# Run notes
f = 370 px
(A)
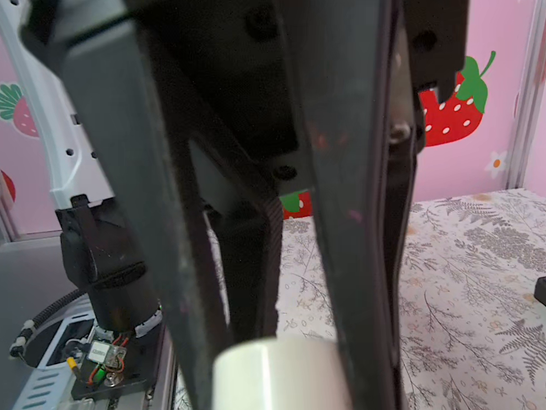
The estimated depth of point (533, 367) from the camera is 317 millimetres.
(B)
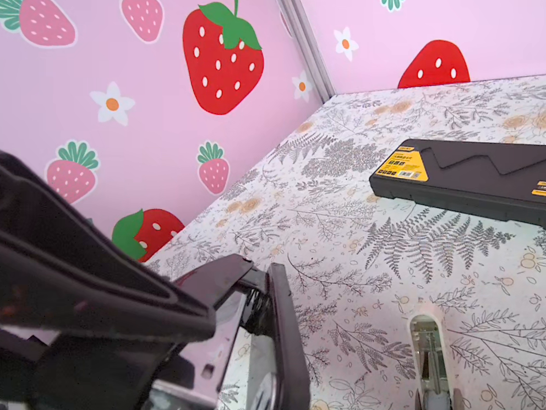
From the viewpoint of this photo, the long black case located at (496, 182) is 339 millimetres away.
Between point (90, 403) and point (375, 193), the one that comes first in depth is point (90, 403).
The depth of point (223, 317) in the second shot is 136 millimetres.
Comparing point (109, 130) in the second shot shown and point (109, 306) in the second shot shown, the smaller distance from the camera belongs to point (109, 306) in the second shot shown.
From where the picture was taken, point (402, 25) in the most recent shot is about 665 millimetres away.
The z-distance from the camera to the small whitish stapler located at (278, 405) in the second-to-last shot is 49 millimetres.
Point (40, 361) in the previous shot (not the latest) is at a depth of 408 millimetres.
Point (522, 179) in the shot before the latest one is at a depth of 794 millimetres.
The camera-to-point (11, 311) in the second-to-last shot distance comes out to 497 millimetres.
